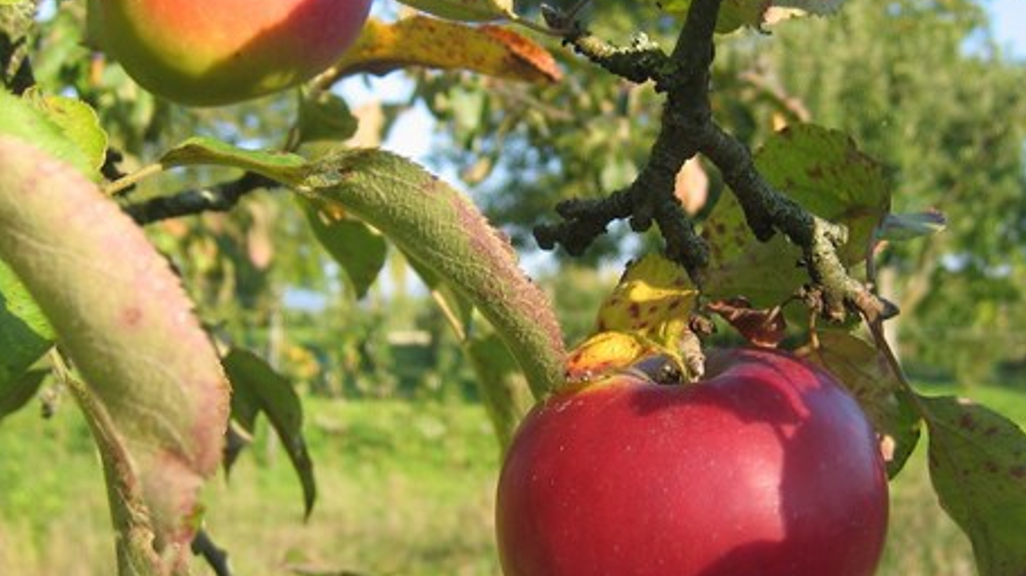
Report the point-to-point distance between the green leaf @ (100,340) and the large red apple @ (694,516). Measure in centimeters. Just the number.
13.1
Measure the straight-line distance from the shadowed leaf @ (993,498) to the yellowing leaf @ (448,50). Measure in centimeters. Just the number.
19.2
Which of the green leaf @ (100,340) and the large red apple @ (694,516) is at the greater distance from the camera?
large red apple
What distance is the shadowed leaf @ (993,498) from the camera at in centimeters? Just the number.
40.6
